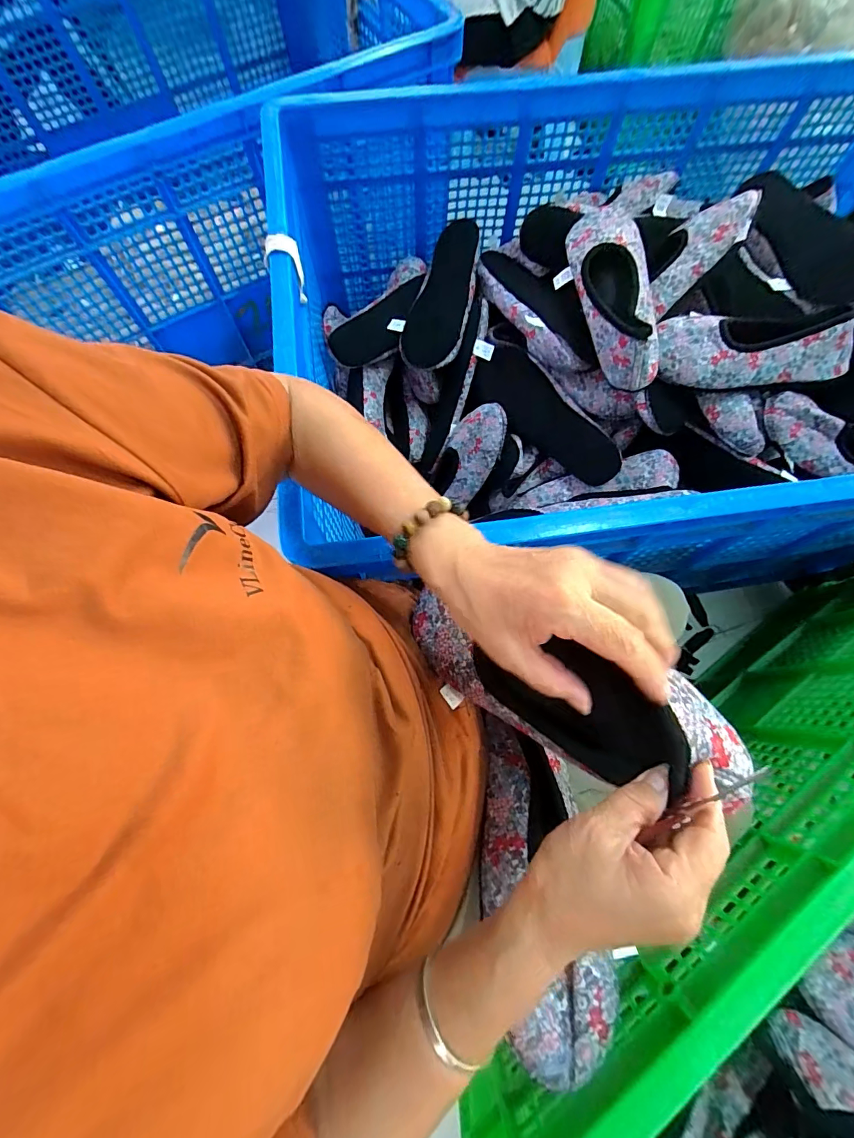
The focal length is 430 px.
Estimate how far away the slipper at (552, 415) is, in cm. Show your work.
Opposite edges: (475, 368), (621, 459)
Physical size parallel to the image plane ≈ 26.4 cm
Apparent size = √((621 − 475)² + (459 − 368)²) = 172 px
Distance from the camera = focal length × physical size ÷ apparent size = 430 × 26.4 ÷ 172 = 66.0 cm
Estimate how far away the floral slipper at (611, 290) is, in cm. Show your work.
Opposite edges: (594, 210), (640, 391)
Physical size parallel to the image plane ≈ 24.5 cm
Apparent size = √((640 − 594)² + (391 − 210)²) = 187 px
Distance from the camera = focal length × physical size ÷ apparent size = 430 × 24.5 ÷ 187 = 56.3 cm
